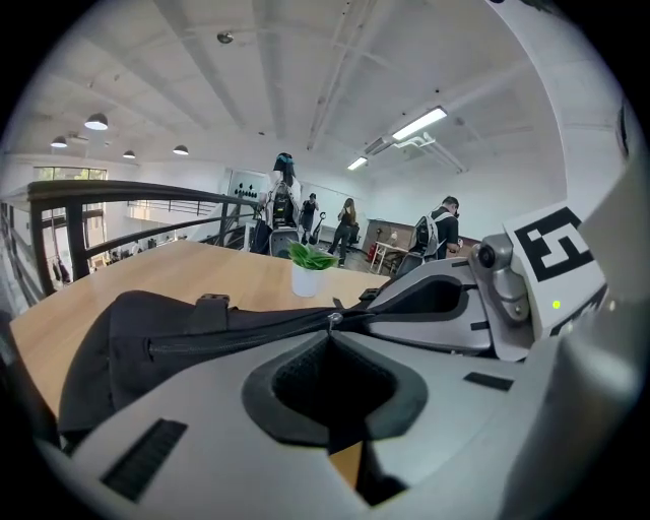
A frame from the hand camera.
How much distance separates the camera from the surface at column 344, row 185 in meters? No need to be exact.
5.3

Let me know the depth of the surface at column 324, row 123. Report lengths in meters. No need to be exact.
2.9

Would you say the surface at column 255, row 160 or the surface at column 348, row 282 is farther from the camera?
surface at column 255, row 160

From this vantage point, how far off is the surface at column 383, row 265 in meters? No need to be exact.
3.9

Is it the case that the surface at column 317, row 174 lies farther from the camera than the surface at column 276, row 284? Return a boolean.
true

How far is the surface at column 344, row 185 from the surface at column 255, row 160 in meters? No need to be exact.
3.3

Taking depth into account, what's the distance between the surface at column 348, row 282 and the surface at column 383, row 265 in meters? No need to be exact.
3.6

